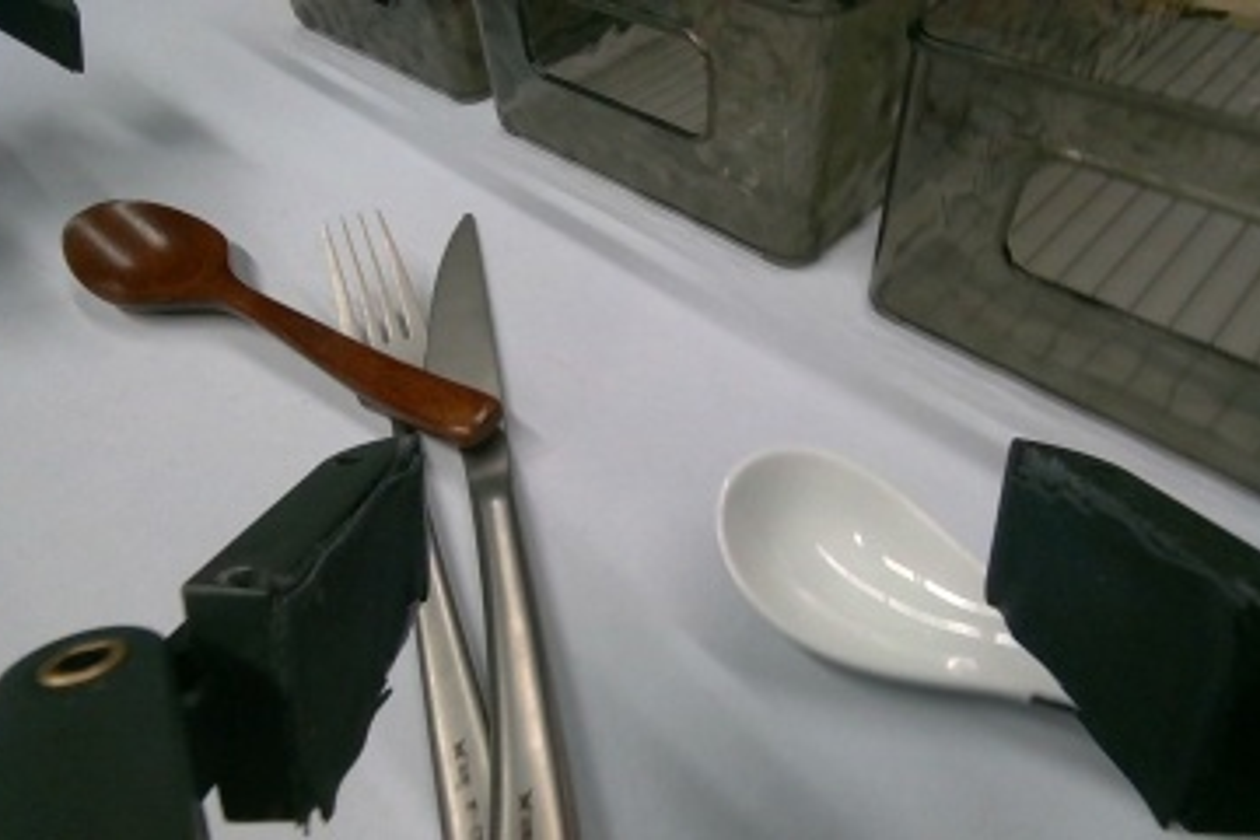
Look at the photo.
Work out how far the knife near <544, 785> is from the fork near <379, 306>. Roughly 15.4 centimetres.
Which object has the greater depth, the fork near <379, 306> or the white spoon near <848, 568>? The fork.
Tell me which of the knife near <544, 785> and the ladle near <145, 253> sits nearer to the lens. The knife.
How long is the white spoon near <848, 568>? Roughly 6.5 centimetres.
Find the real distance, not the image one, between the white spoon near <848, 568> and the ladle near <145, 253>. Roughly 22.6 centimetres.
